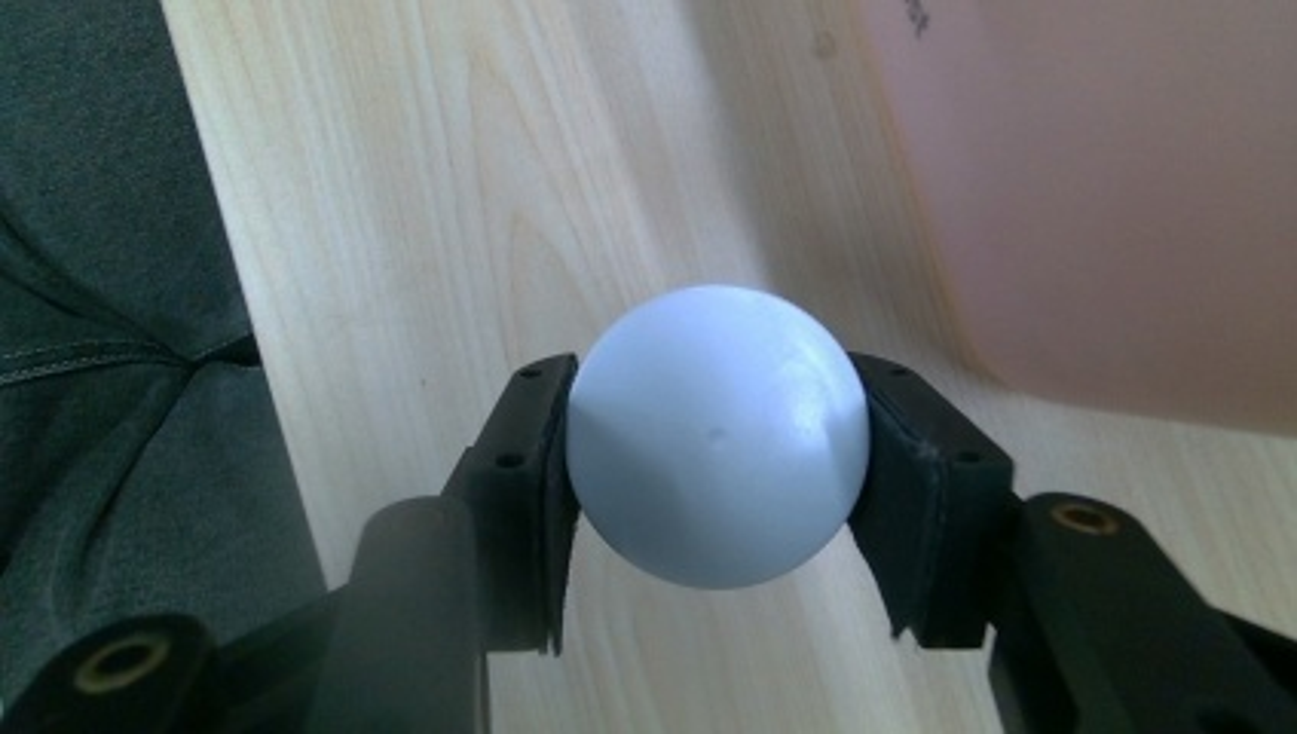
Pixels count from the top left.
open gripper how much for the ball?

Roughly 4.0 centimeters.

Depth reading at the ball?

The depth is 8.3 centimeters.

